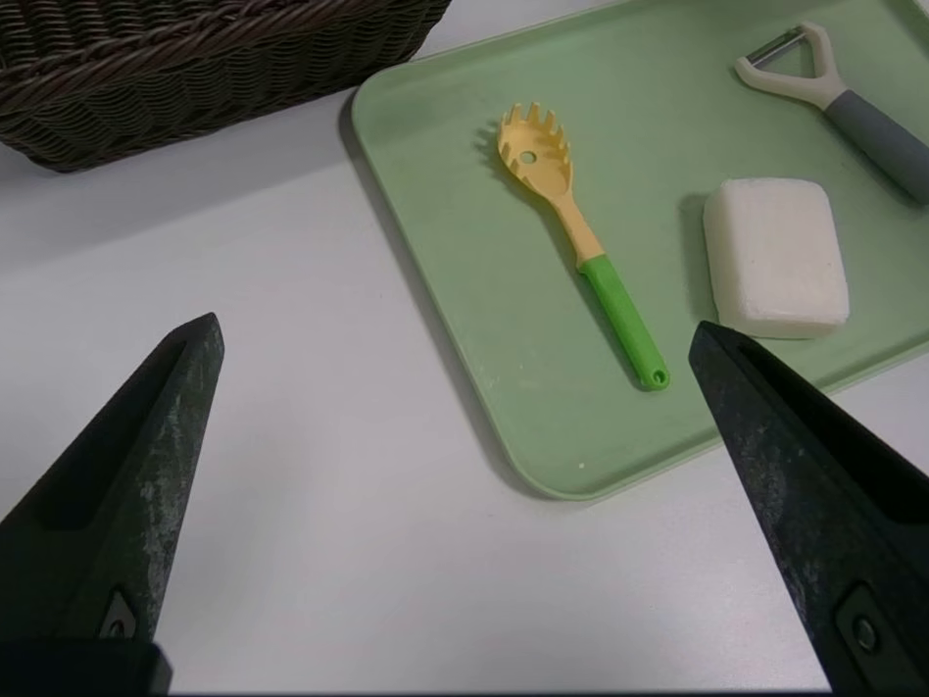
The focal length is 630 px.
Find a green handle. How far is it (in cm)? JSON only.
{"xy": [600, 273], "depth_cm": 32.8}
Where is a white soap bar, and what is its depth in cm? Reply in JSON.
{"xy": [779, 277], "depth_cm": 31.5}
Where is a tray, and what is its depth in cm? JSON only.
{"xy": [674, 130], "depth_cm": 37.6}
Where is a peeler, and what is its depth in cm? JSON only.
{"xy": [904, 158], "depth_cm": 35.6}
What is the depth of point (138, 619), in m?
0.083
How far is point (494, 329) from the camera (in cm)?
32.9
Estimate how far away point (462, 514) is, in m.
0.300
